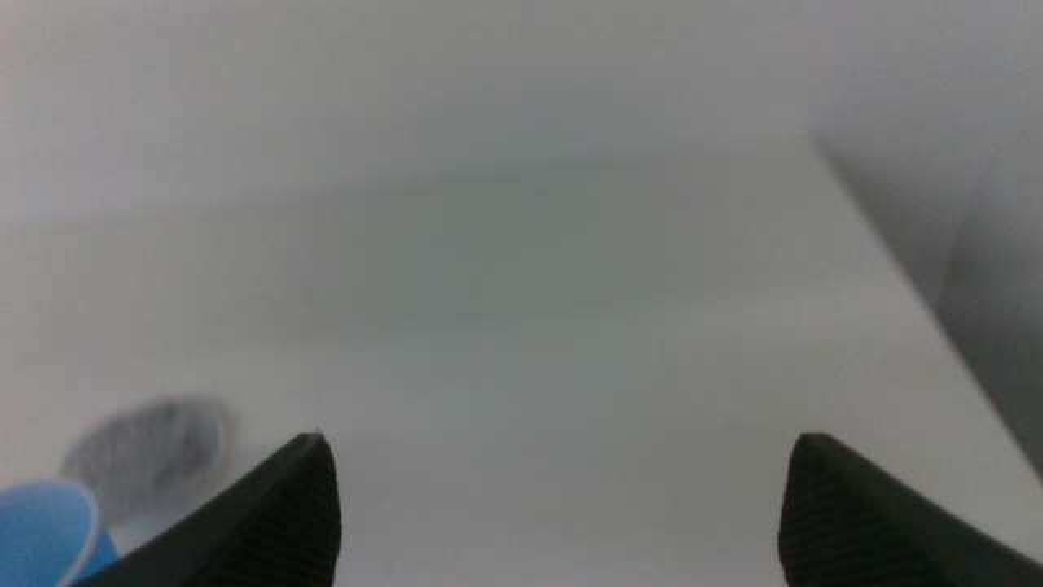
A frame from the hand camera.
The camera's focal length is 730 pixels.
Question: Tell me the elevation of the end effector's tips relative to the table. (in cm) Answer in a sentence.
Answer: The fingertips are 19.2 cm off the table.

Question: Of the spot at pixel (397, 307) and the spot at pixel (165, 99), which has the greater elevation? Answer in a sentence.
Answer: The one that's higher is the spot at pixel (165, 99).

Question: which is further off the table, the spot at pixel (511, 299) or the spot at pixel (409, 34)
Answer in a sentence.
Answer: The one that's higher is the spot at pixel (409, 34).

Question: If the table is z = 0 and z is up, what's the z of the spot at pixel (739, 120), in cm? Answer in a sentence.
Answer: The spot at pixel (739, 120) is 2.2 cm above the table.

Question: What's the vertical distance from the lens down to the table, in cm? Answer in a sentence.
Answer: The lens's height over the table is 29.0 cm.

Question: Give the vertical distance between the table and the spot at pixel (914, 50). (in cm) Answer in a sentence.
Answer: Relative to the table, the height of the spot at pixel (914, 50) is 6.0 cm.

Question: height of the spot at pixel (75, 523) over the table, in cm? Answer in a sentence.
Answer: The spot at pixel (75, 523) is 6.3 cm above the table.

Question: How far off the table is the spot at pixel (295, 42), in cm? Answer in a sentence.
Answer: The spot at pixel (295, 42) is 13.0 cm above the table.

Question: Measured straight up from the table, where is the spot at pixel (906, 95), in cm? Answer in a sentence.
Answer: Measured up from the table, the spot at pixel (906, 95) is at 2.4 cm.

